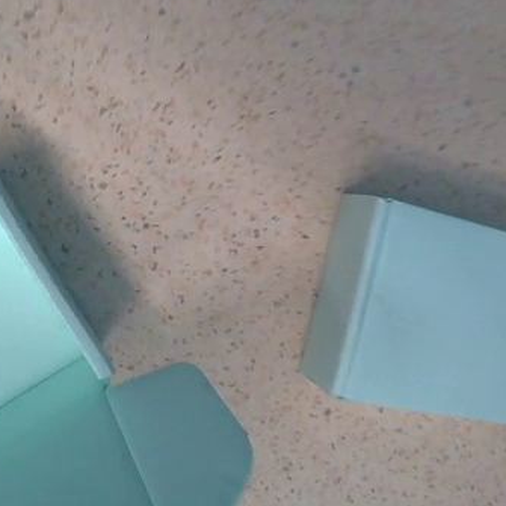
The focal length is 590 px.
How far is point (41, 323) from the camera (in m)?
0.28
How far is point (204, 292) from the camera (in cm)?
30.6
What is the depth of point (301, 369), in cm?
32.2
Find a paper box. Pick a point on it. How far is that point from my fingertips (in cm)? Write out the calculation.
Where the fingertips would meet: pixel (230, 419), depth ~ 9.3 cm
Paper box: pixel (446, 314), depth ~ 30.3 cm
Ahead = object depth - fingertip depth = 30.3 - 9.3 = 21.0 cm
Right of the fingertips ~ 11.4 cm
Down from the fingertips ~ 2.5 cm
Total distance = sqrt(ahead**2 + right**2 + down**2) = sqrt(21.0**2 + 11.4**2 + 2.5**2) = 24.0 cm
